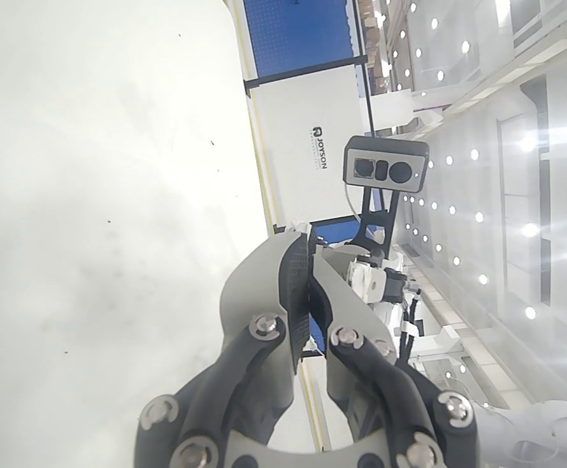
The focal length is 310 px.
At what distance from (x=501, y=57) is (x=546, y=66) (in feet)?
2.877

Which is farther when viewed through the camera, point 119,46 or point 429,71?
point 429,71

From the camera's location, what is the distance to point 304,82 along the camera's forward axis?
2956 mm

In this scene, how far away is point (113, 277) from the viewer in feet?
0.799

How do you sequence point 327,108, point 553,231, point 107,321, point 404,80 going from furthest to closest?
point 404,80
point 553,231
point 327,108
point 107,321

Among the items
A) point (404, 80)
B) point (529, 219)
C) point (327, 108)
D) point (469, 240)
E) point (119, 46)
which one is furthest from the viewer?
point (404, 80)

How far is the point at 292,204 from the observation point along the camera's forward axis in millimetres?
3206

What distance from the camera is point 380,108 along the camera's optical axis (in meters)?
5.546

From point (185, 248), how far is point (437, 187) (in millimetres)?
7119

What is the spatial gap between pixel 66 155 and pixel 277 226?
3.071m

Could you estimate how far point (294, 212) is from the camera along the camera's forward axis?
126.57 inches

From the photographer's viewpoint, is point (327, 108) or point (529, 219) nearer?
point (327, 108)

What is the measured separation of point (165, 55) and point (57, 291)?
293 millimetres

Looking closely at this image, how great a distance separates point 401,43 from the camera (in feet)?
19.934

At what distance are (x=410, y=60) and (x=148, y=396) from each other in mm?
7415

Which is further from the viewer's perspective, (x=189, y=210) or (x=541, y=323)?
(x=541, y=323)

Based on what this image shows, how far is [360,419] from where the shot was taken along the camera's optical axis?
0.249ft

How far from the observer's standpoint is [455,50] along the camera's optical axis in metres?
4.988

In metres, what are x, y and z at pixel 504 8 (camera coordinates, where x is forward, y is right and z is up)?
(3.846, 2.976, 3.087)

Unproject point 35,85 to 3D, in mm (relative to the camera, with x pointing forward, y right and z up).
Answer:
(204, -155, 92)

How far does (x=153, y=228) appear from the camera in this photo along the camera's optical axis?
30.3 centimetres

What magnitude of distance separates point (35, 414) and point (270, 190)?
10.225 feet

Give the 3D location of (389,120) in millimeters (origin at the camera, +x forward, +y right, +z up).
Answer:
(5609, 1957, 2096)
